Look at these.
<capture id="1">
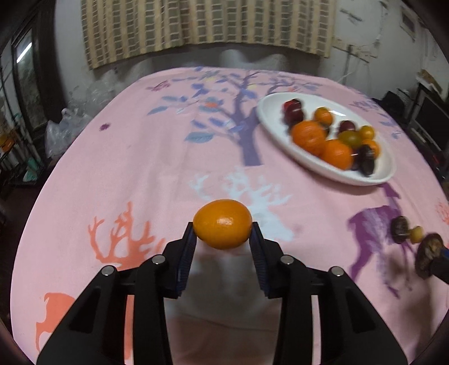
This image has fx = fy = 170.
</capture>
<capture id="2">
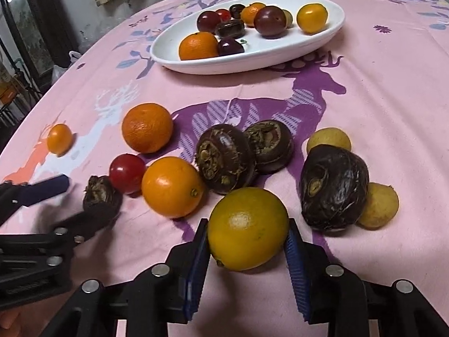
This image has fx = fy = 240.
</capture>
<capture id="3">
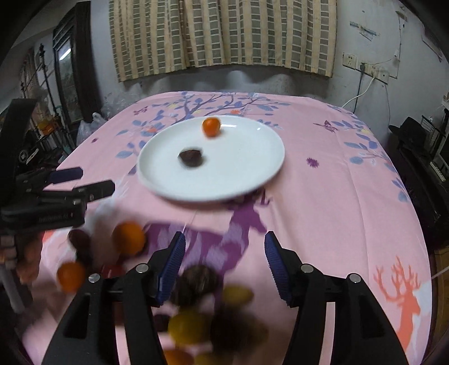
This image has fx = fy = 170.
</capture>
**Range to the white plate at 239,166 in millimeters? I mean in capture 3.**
Approximately 286 millimetres.

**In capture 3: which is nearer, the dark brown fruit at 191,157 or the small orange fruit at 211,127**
The dark brown fruit is in front.

